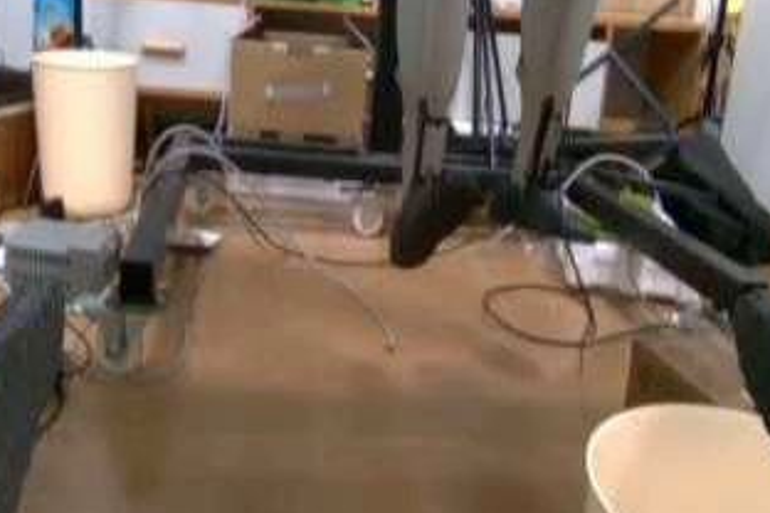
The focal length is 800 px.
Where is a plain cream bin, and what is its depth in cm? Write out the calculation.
Position in the image: (85, 90)
Edges: (38, 134), (134, 134)
Size in pixels = 134 - 38 = 96 px
Real size ~ 21.3 cm
Distance from the camera = focal length * real size / size in pixels = 800 * 21.3 / 96 = 177.5 cm
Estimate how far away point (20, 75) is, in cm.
205.1
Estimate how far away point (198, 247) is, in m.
1.727
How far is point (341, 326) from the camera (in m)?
1.439
